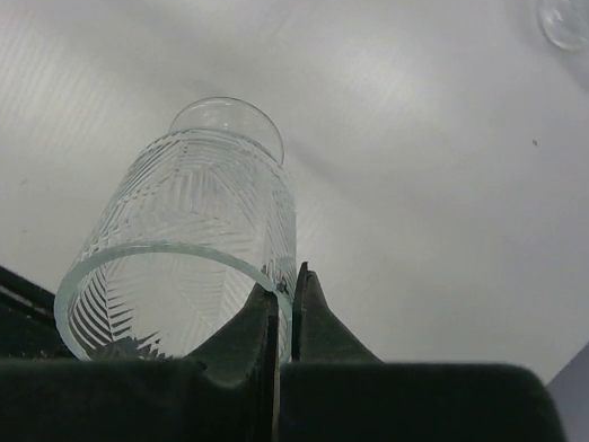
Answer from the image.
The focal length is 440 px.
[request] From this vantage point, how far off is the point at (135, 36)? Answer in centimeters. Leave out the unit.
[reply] 28.9
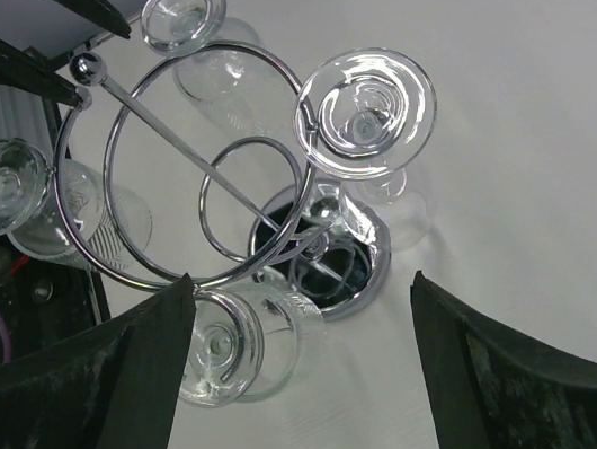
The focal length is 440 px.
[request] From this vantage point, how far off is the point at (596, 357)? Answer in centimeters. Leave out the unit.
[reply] 35.3
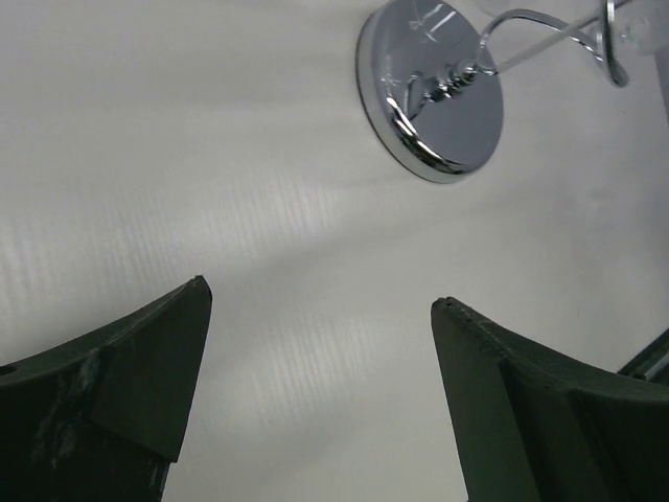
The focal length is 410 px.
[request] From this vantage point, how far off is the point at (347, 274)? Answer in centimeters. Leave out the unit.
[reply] 26.8
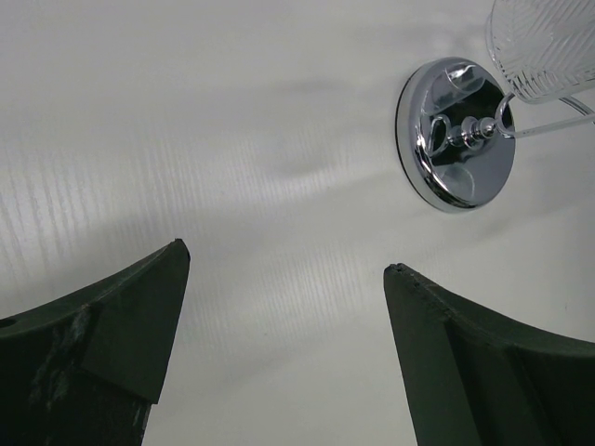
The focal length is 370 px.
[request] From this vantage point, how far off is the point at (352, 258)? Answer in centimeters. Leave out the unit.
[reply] 30.0
